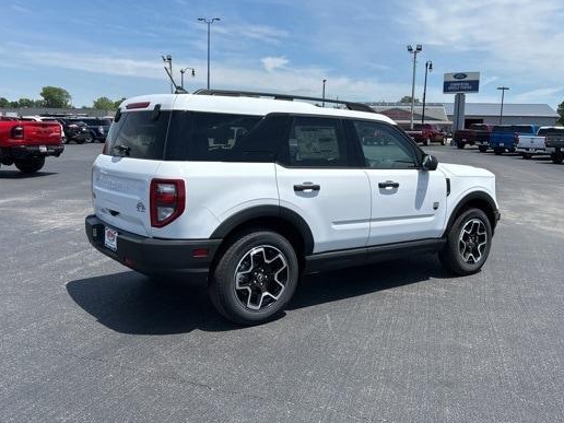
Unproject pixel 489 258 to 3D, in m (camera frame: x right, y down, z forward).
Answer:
(2.74, 0.62, 6.81)

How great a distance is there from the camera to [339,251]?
479cm

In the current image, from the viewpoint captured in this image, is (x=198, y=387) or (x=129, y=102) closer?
(x=198, y=387)

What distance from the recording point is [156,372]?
357cm

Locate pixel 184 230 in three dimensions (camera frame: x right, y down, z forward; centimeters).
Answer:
(-73, 14, 393)

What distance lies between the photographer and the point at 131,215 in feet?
13.8

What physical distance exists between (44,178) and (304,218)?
1239 centimetres

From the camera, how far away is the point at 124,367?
363cm

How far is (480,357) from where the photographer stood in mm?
3823

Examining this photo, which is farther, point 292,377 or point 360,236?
point 360,236

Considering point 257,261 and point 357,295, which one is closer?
point 257,261

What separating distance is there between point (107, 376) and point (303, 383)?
4.29ft

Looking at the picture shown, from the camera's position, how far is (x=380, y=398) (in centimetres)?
325

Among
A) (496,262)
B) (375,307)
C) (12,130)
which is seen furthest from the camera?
(12,130)

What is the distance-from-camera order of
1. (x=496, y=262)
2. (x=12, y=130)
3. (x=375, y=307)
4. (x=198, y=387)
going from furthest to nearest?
(x=12, y=130), (x=496, y=262), (x=375, y=307), (x=198, y=387)

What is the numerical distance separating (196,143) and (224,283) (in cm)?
112

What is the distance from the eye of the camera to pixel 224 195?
4034mm

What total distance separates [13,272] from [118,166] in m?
2.34

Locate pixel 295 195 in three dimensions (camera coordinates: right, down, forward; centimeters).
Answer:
(12, -14, 440)

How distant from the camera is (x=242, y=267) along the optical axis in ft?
14.0

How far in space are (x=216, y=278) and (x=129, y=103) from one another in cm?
178

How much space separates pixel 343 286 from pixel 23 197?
8.45 m

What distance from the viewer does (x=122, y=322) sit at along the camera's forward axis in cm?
444
